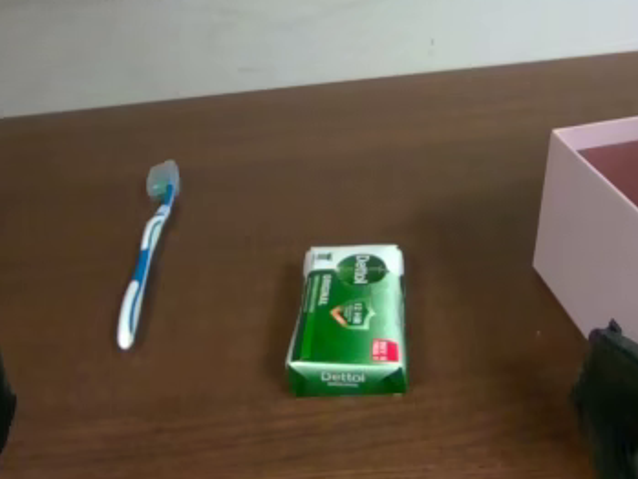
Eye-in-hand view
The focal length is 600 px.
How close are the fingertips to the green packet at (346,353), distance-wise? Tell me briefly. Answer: Approximately 19.4 centimeters.
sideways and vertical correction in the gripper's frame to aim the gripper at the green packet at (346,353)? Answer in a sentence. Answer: It's 2.3 centimeters right and 13.4 centimeters down in the gripper's frame.
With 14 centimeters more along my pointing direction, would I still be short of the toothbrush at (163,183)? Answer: yes
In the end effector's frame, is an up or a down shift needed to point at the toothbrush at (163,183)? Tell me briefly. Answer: Shift down.
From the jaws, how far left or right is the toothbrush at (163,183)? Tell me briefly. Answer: Should be 10.5 centimeters left.
